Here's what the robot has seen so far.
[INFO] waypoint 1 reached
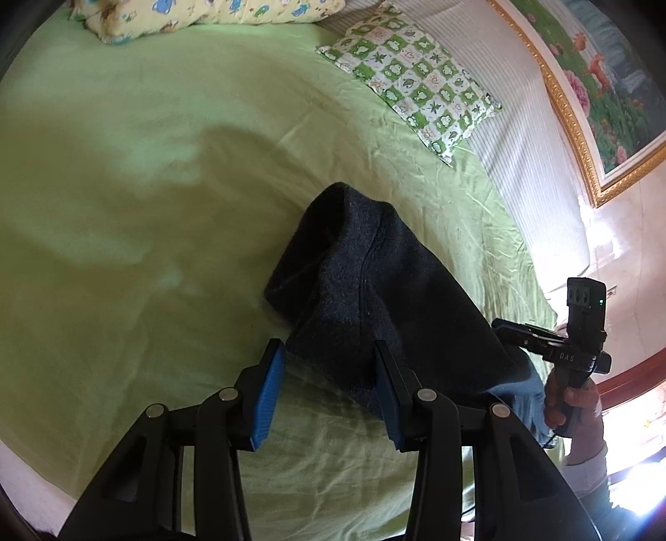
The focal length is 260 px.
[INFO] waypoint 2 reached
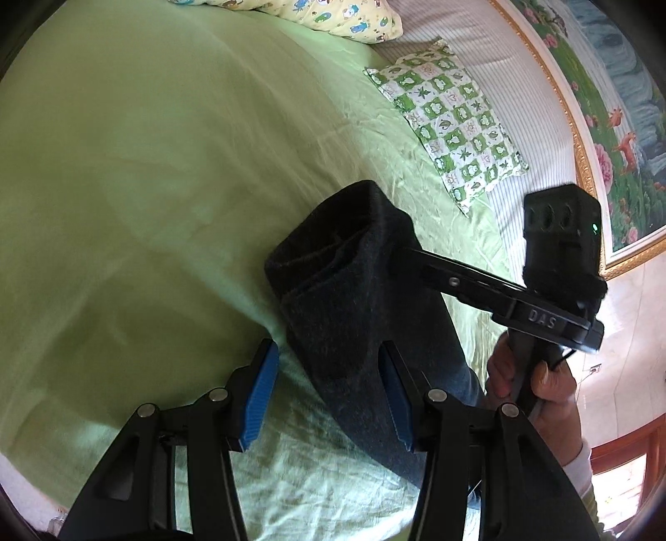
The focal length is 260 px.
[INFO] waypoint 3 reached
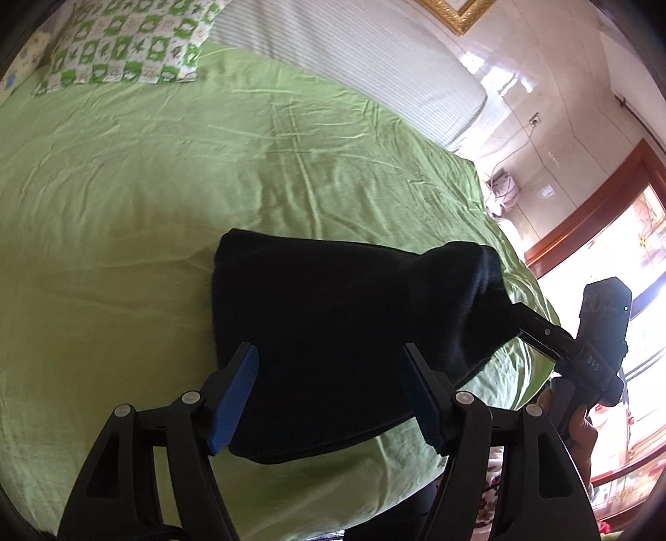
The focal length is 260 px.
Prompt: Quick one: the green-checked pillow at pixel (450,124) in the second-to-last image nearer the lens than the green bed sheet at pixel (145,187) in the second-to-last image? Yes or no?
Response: No.

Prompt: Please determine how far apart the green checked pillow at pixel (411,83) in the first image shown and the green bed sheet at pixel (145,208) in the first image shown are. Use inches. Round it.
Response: ~20 in.

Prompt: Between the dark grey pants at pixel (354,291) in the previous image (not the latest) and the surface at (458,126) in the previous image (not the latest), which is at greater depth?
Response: The surface at (458,126) in the previous image (not the latest).

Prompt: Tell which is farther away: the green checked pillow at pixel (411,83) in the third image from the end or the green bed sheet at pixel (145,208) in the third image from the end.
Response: The green checked pillow.

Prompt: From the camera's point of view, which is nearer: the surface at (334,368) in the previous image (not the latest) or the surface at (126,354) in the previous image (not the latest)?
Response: The surface at (126,354) in the previous image (not the latest).

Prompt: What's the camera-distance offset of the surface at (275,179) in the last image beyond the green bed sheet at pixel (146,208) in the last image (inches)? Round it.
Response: ~4 in.

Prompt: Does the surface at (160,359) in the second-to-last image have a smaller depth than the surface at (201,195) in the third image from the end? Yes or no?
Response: Yes.

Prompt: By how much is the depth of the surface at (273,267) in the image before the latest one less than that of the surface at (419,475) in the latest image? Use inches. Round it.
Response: 2 in.

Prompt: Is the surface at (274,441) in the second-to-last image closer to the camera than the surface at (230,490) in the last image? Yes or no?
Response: Yes.

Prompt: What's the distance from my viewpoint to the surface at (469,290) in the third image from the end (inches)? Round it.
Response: ~14 in.

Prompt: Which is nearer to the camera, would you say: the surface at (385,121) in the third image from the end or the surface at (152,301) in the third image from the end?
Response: The surface at (152,301) in the third image from the end.

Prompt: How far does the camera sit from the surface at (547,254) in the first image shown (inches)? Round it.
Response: ~25 in.

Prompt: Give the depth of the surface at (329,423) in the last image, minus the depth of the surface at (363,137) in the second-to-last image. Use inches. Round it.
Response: -5 in.

